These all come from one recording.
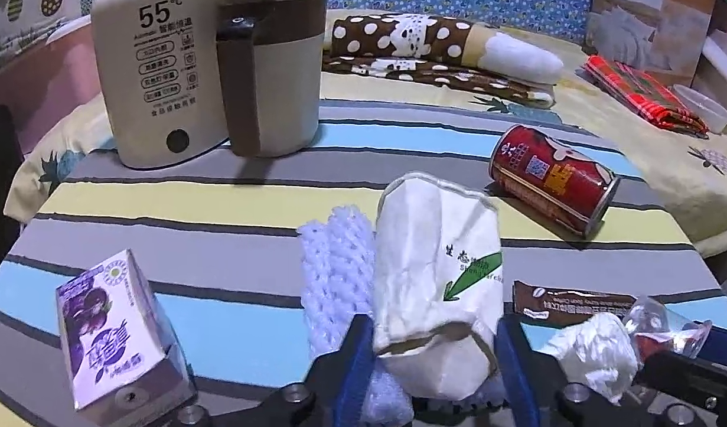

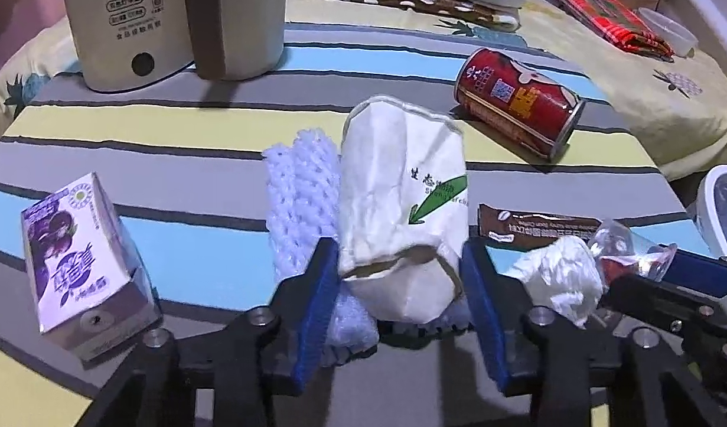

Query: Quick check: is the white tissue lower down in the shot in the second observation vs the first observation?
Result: no
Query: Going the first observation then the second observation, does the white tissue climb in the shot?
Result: yes
